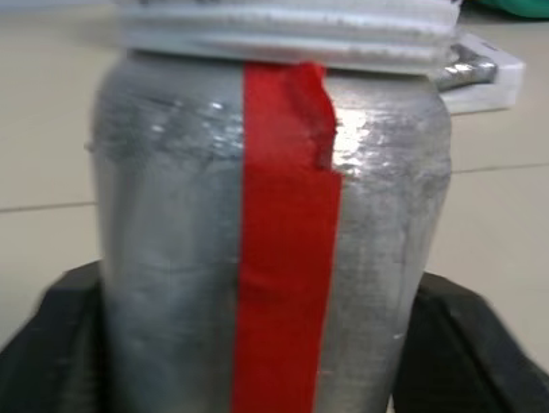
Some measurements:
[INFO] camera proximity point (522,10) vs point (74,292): point (74,292)
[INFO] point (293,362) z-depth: 6 centimeters
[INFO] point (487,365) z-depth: 7 centimeters
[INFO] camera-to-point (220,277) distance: 6 centimeters
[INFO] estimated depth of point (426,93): 7 centimeters
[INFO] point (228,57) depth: 6 centimeters
